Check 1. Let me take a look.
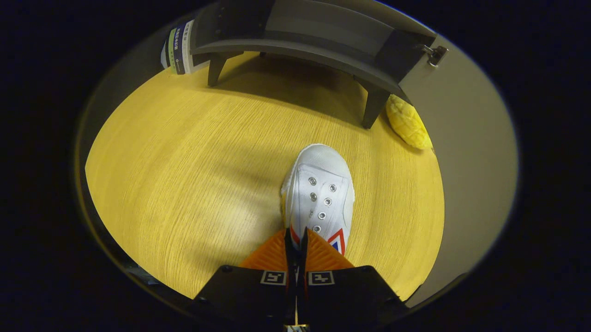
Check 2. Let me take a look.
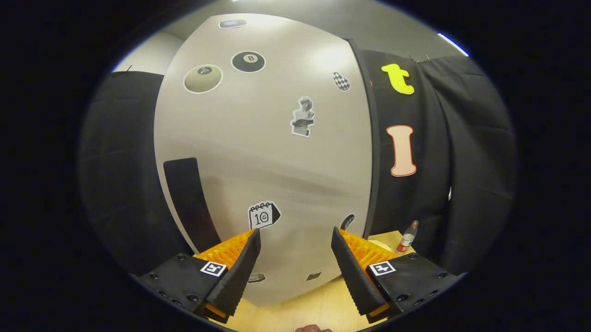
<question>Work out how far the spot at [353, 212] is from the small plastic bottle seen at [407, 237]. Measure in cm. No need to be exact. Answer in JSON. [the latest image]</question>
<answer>{"result_cm": 49}</answer>
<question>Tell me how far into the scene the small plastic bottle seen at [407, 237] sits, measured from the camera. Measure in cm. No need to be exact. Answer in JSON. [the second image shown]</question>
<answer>{"result_cm": 50}</answer>
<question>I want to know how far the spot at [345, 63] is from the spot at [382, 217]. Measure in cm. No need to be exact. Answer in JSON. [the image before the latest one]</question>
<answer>{"result_cm": 24}</answer>
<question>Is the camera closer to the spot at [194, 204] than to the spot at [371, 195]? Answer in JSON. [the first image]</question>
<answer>{"result": true}</answer>
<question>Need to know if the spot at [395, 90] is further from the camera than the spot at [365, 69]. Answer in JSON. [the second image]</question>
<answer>{"result": true}</answer>
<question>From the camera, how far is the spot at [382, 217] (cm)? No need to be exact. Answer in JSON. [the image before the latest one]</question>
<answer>{"result_cm": 19}</answer>
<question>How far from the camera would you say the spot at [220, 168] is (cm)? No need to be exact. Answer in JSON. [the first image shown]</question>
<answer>{"result_cm": 17}</answer>
